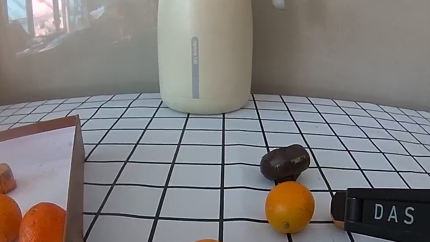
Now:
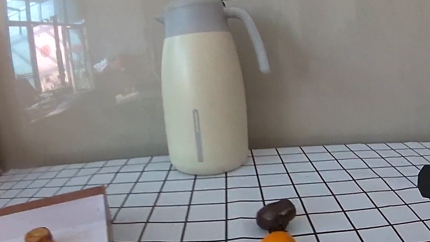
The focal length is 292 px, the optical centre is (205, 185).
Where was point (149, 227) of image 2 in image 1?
[128, 167]
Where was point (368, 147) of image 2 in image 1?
[380, 108]
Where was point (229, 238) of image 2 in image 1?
[225, 186]
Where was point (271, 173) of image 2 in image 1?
[276, 119]
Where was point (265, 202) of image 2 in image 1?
[270, 148]
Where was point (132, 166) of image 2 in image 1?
[117, 101]
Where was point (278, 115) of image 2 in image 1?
[285, 60]
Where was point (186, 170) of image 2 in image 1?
[179, 108]
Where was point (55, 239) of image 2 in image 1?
[16, 178]
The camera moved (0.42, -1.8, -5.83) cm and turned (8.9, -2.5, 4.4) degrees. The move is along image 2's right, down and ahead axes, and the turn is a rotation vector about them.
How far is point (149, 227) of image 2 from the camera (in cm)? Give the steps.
Match in image 1: (128, 167)
Lens distortion: small
With the camera's turn undone = (128, 167) rotated by (-8.9, 2.5, -4.4) degrees = (142, 218)
Shift in y = 218 - 227 = -9 px, too small to triangulate
Estimated depth ≈ 32.6 cm
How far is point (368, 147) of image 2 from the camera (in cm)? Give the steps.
Match in image 1: (380, 108)
Lens distortion: too large to triangulate
Estimated depth ≈ 48.7 cm
